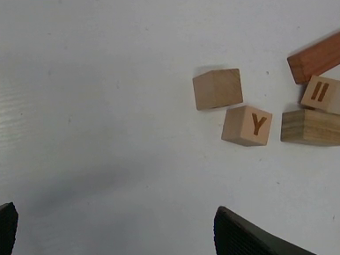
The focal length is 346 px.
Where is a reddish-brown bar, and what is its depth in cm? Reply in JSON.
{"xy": [324, 55], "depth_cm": 34.9}
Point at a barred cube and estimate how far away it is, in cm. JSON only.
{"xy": [327, 94], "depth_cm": 33.3}
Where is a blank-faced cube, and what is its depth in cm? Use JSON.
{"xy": [217, 89], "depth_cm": 29.1}
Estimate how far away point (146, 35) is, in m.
0.299
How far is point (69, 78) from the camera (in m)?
0.278
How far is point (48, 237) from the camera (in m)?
0.276
